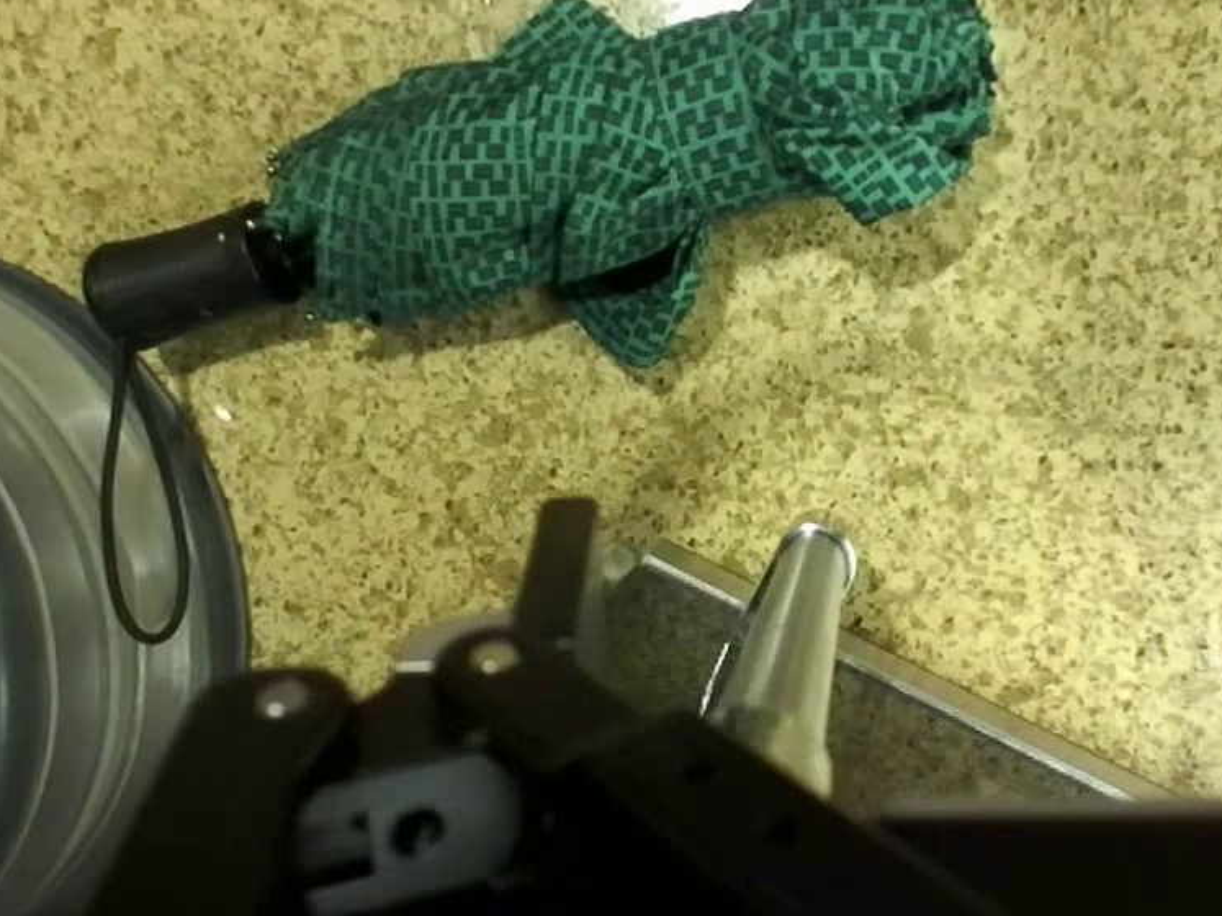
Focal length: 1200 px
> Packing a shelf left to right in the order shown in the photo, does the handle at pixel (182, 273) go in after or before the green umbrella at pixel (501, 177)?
before
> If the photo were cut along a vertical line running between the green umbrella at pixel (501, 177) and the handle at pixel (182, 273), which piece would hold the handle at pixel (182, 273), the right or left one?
left
